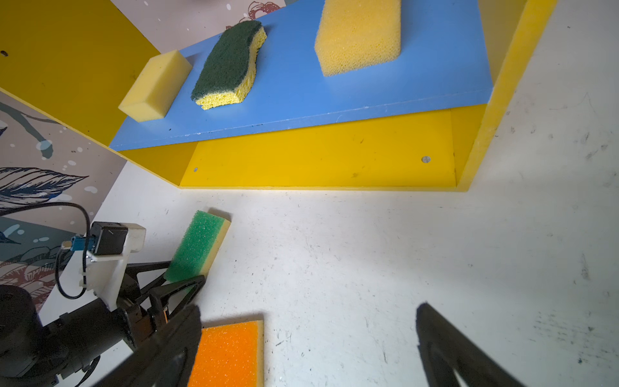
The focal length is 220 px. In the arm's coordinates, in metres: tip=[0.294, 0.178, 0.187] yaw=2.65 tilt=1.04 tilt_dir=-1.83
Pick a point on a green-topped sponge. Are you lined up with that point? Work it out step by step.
Green-topped sponge: pixel (196, 252)
Going straight down, the gripper lands at: (367, 320)
Error right in the picture: about -0.256 m
Error up in the picture: about 0.094 m
Picture right, in the arm's axes = (cos(yaw), sin(yaw)) = (cos(2.65), sin(2.65)) = (-0.882, 0.472)
Picture up, in the arm's axes = (-sin(yaw), cos(yaw)) = (-0.472, -0.882)
Move = error right * picture right + error up * picture up = -0.256 * (-0.882, 0.472) + 0.094 * (-0.472, -0.882) = (0.181, -0.204) m
Target = tip + move = (0.294, 0.178) + (0.181, -0.204) = (0.475, -0.026) m
Length of the move = sqrt(0.181^2 + (-0.204)^2) = 0.273 m
Lined up (within 0.02 m)? 0.273 >= 0.02, so no
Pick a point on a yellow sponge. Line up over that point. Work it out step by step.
Yellow sponge: pixel (358, 38)
Going straight down, the gripper lands at: (367, 320)
Error right in the picture: about 0.045 m (measured in the arm's xy plane; from this camera angle, the point appears left of the landing spot)
Error up in the picture: about 0.182 m
Picture right, in the arm's axes = (cos(yaw), sin(yaw)) = (cos(2.65), sin(2.65)) = (-0.882, 0.472)
Picture up, in the arm's axes = (-sin(yaw), cos(yaw)) = (-0.472, -0.882)
Move = error right * picture right + error up * picture up = 0.045 * (-0.882, 0.472) + 0.182 * (-0.472, -0.882) = (-0.126, -0.139) m
Target = tip + move = (0.294, 0.178) + (-0.126, -0.139) = (0.168, 0.039) m
Length of the move = sqrt((-0.126)^2 + (-0.139)^2) = 0.188 m
Lined up to begin with (within 0.02 m)? 0.188 >= 0.02, so no
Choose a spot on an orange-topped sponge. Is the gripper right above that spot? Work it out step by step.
Orange-topped sponge: pixel (229, 364)
Going straight down, the gripper lands at: (367, 320)
Error right in the picture: about -0.165 m
Error up in the picture: about -0.040 m
Picture right, in the arm's axes = (cos(yaw), sin(yaw)) = (cos(2.65), sin(2.65)) = (-0.882, 0.472)
Picture up, in the arm's axes = (-sin(yaw), cos(yaw)) = (-0.472, -0.882)
Move = error right * picture right + error up * picture up = -0.165 * (-0.882, 0.472) + (-0.040) * (-0.472, -0.882) = (0.164, -0.043) m
Target = tip + move = (0.294, 0.178) + (0.164, -0.043) = (0.458, 0.135) m
Length of the move = sqrt(0.164^2 + (-0.043)^2) = 0.170 m
Lined up (within 0.02 m)? 0.170 >= 0.02, so no
